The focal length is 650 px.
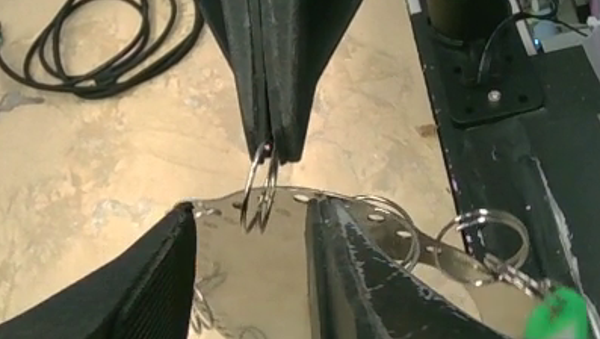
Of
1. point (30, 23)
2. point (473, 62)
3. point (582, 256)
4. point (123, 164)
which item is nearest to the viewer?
point (582, 256)

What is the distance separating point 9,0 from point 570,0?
0.605 m

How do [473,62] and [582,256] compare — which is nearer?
[582,256]

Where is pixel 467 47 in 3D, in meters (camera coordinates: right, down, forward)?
(0.134, -0.098, 0.513)

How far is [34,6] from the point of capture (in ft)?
2.367

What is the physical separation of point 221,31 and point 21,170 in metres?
0.478

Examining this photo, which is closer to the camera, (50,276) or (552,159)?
(552,159)

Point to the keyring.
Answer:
[260, 195]

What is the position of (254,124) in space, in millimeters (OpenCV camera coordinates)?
(-10, -10, 141)

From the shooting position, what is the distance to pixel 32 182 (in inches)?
22.93

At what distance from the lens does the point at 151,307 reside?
108 mm

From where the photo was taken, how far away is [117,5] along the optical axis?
0.681m

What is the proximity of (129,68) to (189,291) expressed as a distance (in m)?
0.506

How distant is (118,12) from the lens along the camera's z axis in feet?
2.210

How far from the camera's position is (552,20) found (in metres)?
0.514

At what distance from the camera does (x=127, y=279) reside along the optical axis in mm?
102

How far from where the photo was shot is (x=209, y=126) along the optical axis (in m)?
0.564

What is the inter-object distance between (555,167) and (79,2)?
0.520 m
